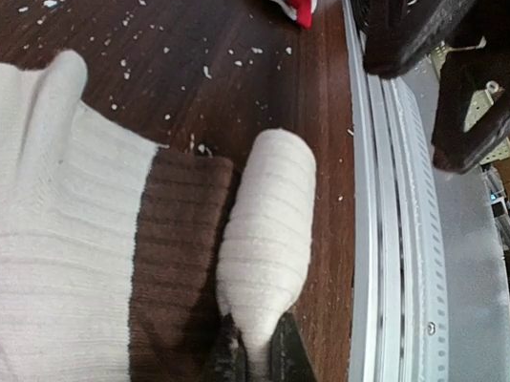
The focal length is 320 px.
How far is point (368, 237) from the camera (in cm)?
18.0
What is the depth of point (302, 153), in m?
0.109
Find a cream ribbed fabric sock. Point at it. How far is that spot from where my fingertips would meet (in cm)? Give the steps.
Where the fingertips would meet: pixel (258, 326), depth ≈ 9.3 cm
Cream ribbed fabric sock: pixel (264, 253), depth ≈ 8.7 cm
Ahead = object depth - fingertip depth = 8.7 - 9.3 = -0.6 cm
Right of the fingertips ≈ 0.1 cm
Down from the fingertips ≈ -2.7 cm
Total distance = sqrt(ahead^2 + right^2 + down^2) = sqrt((-0.6)^2 + 0.1^2 + (-2.7)^2) = 2.8 cm
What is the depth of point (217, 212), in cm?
10.4
